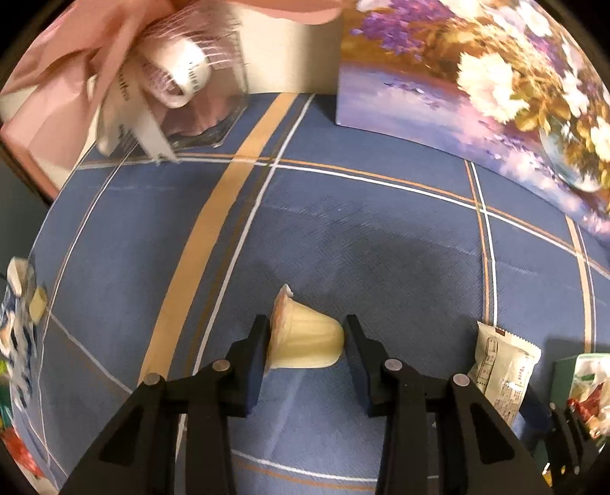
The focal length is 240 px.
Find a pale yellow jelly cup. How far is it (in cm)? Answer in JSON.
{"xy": [301, 343], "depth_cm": 9.9}
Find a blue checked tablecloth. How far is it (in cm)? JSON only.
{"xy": [343, 236], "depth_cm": 16.6}
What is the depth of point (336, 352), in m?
0.106
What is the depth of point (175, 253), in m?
0.168
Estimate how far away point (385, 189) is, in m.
0.182
